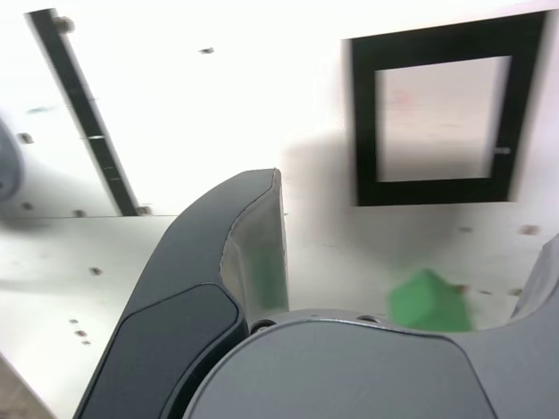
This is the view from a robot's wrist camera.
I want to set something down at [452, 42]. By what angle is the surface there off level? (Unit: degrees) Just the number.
0

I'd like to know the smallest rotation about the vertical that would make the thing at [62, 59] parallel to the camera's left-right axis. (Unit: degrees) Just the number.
80

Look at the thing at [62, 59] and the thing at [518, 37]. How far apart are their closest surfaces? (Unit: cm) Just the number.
17.2

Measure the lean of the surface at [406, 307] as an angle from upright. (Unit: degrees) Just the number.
2

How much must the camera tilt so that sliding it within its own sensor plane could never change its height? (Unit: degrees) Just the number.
34

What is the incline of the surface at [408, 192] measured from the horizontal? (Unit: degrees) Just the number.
0

